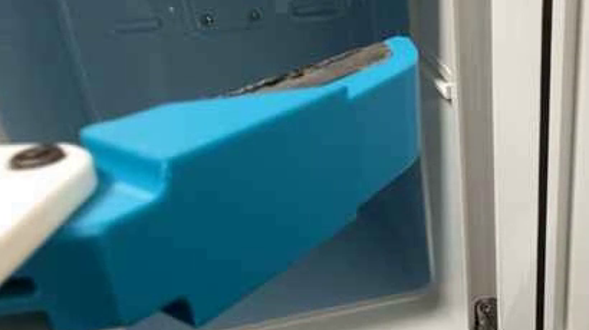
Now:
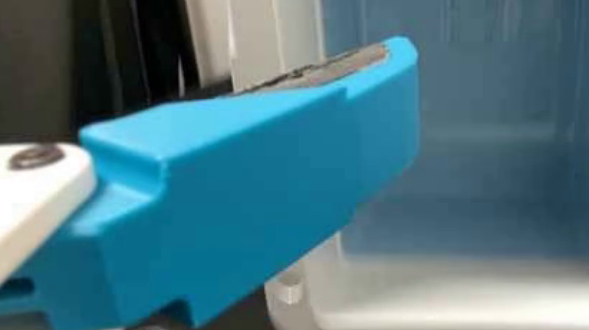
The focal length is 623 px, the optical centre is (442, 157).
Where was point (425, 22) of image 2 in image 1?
[162, 8]
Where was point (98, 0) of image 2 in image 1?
out of view
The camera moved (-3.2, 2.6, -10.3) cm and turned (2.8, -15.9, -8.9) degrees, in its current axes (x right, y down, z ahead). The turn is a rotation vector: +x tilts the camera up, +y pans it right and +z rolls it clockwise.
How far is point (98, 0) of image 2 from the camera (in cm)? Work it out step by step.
Same point in image 1: out of view, so can't triangulate
Estimated depth: about 114.3 cm
